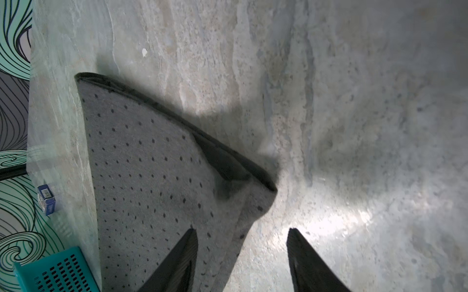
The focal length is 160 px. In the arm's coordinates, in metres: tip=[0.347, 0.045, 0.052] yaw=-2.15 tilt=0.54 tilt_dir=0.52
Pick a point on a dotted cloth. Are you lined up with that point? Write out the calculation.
Dotted cloth: pixel (171, 184)
Going straight down, the gripper lands at: (262, 202)
Offset right in the image ~ -0.101 m
Offset up in the image ~ -0.006 m (measured in the arm's xy plane; from this camera angle, the point appears above the landing spot)
Image right, in the arm's axes = (cos(yaw), sin(yaw)) = (cos(-2.15), sin(-2.15)) = (-0.547, -0.837)
Image up, in the arm's axes = (-sin(yaw), cos(yaw)) = (0.837, -0.547)
Move = offset right * image right + offset up * image up = -0.101 * (-0.547, -0.837) + (-0.006) * (0.837, -0.547) = (0.050, 0.088) m
Target = tip + move = (0.347, 0.045) + (0.050, 0.088) = (0.397, 0.133) m
Length of the move = sqrt(0.050**2 + 0.088**2) = 0.101 m
Lined up (within 0.02 m)? 0.101 >= 0.02, so no
